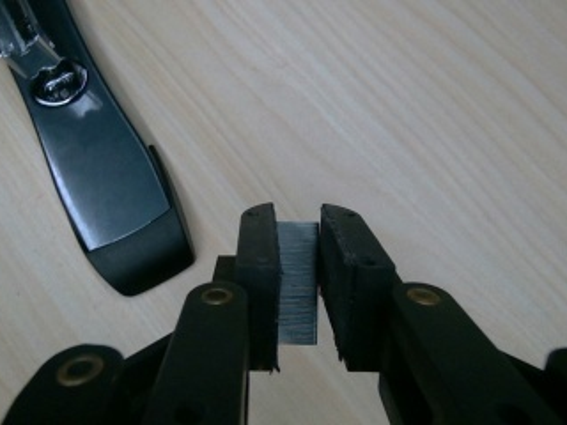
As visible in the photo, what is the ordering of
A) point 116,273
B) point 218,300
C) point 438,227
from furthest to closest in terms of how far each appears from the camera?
point 438,227 → point 116,273 → point 218,300

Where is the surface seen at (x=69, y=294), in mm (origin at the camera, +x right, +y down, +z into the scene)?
(-104, 40, 181)

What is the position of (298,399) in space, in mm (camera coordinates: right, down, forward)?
(7, 86, 177)

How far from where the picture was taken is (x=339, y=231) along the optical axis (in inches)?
3.55

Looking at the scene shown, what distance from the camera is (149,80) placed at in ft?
0.656

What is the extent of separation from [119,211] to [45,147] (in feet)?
0.163

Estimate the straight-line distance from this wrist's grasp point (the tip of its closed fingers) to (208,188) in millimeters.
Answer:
91

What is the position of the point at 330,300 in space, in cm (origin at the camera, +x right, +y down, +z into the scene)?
(1.1, 2.0, 9.1)

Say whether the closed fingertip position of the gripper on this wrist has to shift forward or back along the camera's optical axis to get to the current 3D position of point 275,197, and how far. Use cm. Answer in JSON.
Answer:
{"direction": "forward", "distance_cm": 7.9}

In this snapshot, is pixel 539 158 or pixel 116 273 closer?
pixel 116 273

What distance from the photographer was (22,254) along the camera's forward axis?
0.183 metres

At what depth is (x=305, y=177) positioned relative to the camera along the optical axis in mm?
194

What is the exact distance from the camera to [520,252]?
7.56 inches

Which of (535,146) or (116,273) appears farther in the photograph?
(535,146)

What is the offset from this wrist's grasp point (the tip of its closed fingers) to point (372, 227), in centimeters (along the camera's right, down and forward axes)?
(4.1, 0.1, 7.9)

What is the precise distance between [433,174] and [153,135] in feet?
0.471

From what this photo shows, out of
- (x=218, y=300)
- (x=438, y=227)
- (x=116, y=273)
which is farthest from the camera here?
(x=438, y=227)

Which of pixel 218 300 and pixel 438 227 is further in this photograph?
pixel 438 227

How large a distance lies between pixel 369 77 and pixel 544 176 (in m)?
0.101

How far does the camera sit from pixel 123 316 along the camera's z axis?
0.591ft

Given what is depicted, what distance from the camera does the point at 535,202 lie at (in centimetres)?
19.6

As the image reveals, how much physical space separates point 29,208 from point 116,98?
2.79 inches

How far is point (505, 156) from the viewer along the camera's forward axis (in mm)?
200

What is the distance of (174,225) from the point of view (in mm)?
174

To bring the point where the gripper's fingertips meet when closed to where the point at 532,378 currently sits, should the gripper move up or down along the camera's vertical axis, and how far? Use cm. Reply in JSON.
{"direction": "down", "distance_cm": 2.0}

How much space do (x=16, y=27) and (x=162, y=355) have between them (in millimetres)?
166
